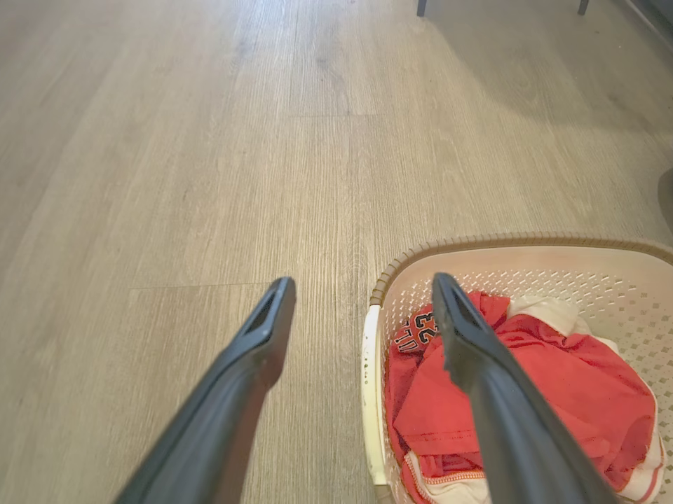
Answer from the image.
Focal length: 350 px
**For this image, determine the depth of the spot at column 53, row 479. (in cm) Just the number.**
36.8

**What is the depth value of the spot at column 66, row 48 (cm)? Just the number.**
76.9

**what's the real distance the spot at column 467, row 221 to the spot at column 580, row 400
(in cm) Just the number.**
26.6

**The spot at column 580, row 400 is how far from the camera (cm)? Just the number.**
28.8

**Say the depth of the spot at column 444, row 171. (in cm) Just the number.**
52.8

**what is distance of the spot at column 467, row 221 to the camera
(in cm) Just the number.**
48.1

